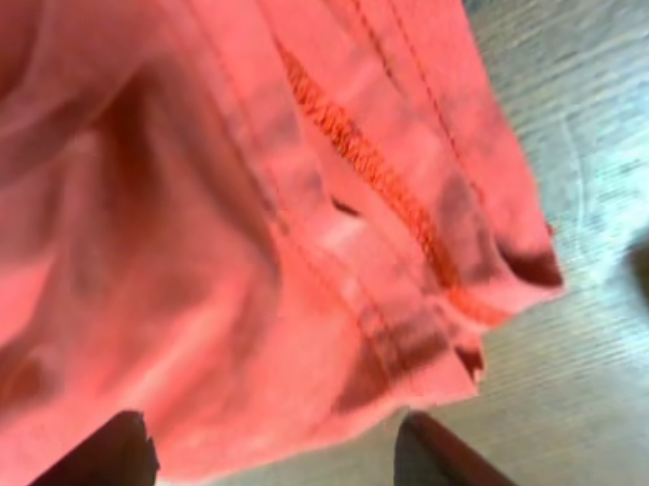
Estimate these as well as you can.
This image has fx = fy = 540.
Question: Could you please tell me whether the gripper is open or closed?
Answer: The gripper appears to be open, with its two dark fingertips apart.

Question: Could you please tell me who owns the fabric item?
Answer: Sorry, the photo can't show that.

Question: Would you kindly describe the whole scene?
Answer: A crumpled coral-red piece of fabric with stitched seams lies on a greyish wood-grained surface. Two dark gripper fingertips are visible along the bottom edge, and part of a dark, blurry shape shows at the right edge.

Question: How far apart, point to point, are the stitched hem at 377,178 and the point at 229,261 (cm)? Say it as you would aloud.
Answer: four centimetres

